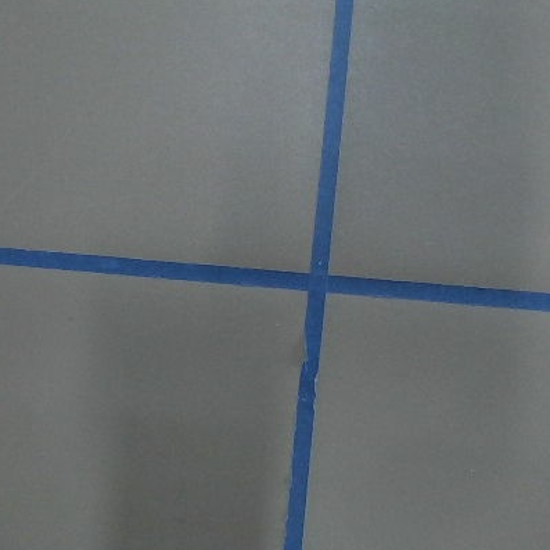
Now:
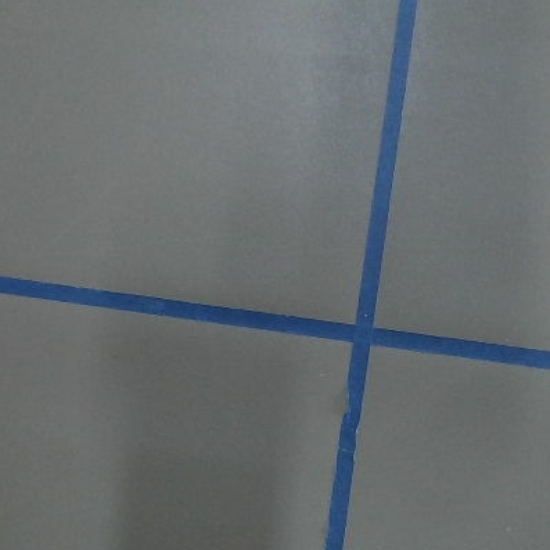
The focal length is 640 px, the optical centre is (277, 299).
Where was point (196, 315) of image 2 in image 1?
[149, 272]
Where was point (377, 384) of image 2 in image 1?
[334, 332]
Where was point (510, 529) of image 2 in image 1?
[474, 471]
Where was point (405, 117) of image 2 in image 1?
[351, 60]
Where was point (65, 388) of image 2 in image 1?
[21, 352]
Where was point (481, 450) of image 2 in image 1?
[441, 393]
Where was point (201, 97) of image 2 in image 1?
[145, 51]
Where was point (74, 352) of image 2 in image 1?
[28, 316]
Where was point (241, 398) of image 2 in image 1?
[198, 353]
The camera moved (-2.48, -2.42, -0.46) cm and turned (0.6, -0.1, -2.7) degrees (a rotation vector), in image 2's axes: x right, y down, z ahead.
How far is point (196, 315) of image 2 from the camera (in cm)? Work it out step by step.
In image 1: (149, 272)
Lens distortion: small
Without the rotation = (149, 272) rotated by (-0.6, 0.1, 2.7) degrees = (151, 273)
Disparity in x = 151 − 196 = -45 px
Pixels from centre = 151 − 277 = -126 px
Depth = (focal length × move right − pixels from centre × move ahead) / disparity = (640 × (-2.48) − (-126) × (-0.46)) / (-45) = (-1587.2 − 57.96) / (-45) = -1645.16 / (-45) = 36.6 cm
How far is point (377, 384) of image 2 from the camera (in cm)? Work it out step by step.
In image 1: (334, 332)
Lens distortion: small
Without the rotation = (334, 332) rotated by (-0.6, 0.1, 2.7) degrees = (333, 341)
Disparity in x = 333 − 377 = -44 px
Pixels from centre = 333 − 277 = 56 px
Depth = (focal length × move right − pixels from centre × move ahead) / disparity = (640 × (-2.48) − 56 × (-0.46)) / (-44) = (-1587.2 − (-25.76)) / (-44) = -1561.44 / (-44) = 35.5 cm
